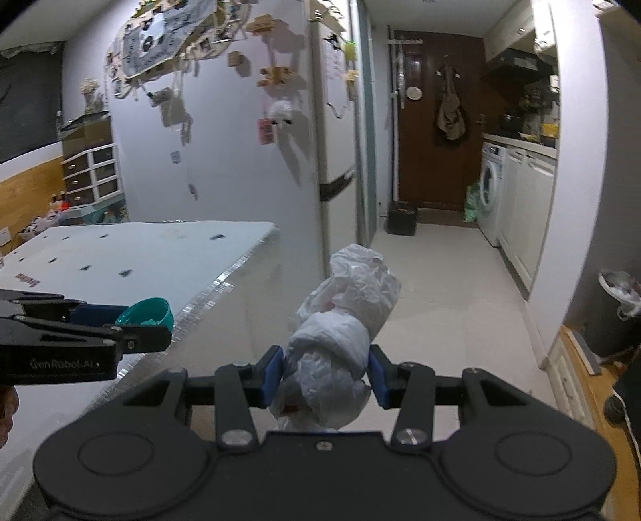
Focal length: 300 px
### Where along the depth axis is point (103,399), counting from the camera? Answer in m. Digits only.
0.207

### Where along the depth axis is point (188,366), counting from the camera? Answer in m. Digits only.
0.333

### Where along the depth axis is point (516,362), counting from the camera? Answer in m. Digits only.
1.135

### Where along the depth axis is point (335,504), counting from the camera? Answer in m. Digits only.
0.039

